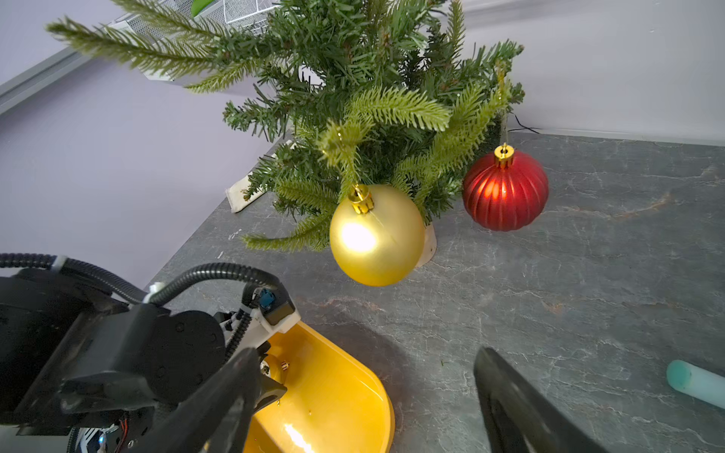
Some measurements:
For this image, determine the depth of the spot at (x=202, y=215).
72.9 cm.

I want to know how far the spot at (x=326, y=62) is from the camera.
21.3 cm.

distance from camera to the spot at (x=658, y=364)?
25.7 cm.

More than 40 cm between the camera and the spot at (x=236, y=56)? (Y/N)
N.

